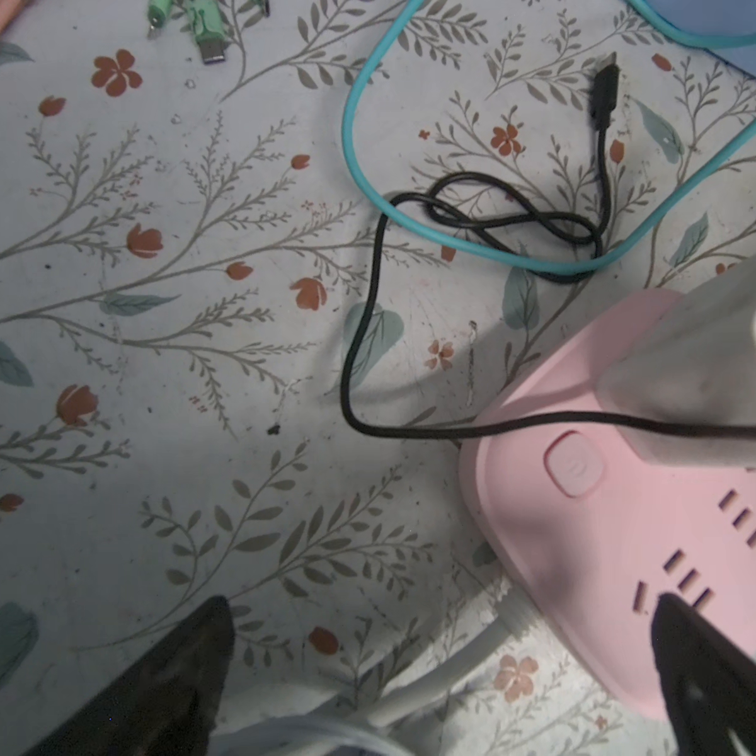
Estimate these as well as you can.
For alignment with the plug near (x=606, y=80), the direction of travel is right.
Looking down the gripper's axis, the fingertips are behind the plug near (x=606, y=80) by 14.2 centimeters.
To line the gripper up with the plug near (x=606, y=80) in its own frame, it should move 6.9 centimeters to the right and 11.1 centimeters up.
